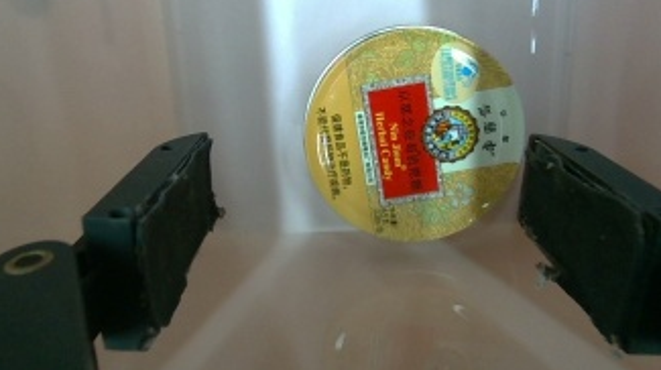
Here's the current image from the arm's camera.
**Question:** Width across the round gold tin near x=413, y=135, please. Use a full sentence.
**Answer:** The round gold tin near x=413, y=135 is approximately 6.8 centimeters in width.

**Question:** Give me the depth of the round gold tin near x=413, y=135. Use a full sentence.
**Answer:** In this image, the depth of the round gold tin near x=413, y=135 is roughly 13.8 centimeters.

